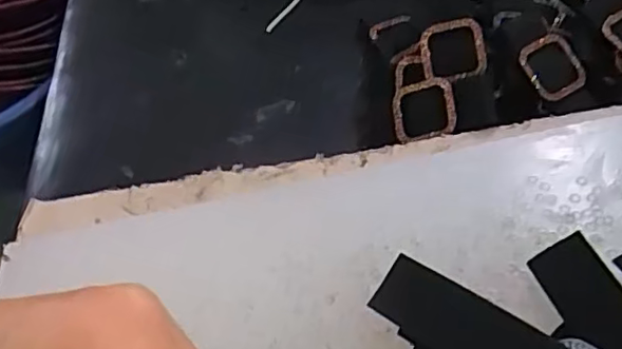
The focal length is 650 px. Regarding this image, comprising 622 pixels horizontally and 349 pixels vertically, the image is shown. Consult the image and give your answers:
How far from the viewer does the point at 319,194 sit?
24.2 cm

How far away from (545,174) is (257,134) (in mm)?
142

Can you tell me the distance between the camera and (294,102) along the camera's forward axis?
324mm

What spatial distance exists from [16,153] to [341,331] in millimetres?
316

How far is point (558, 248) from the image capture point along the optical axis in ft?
0.659

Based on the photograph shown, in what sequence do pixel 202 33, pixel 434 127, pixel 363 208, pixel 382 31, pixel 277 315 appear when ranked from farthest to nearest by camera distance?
pixel 202 33 → pixel 382 31 → pixel 434 127 → pixel 363 208 → pixel 277 315

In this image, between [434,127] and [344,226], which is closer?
[344,226]

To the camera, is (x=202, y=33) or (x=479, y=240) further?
(x=202, y=33)

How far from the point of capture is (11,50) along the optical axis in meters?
0.482

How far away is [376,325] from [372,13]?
20.9 cm

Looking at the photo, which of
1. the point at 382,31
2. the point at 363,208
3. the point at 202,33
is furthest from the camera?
the point at 202,33

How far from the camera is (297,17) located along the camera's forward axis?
1.208 ft

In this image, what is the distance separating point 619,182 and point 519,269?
0.170 feet

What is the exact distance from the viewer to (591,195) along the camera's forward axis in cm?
22.1

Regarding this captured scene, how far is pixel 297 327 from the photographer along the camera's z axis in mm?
204

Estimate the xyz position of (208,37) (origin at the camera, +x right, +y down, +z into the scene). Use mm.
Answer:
(-59, -79, 373)

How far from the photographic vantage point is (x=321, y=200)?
238 millimetres

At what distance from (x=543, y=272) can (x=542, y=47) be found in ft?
0.437

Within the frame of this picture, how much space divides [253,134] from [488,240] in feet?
0.462

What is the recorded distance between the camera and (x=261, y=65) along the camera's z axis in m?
0.347

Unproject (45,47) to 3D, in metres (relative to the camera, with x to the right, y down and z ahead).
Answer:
(-0.195, -0.094, 0.481)

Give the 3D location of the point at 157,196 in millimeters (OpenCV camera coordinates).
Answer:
(-63, 9, 268)

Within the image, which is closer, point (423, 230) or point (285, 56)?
point (423, 230)
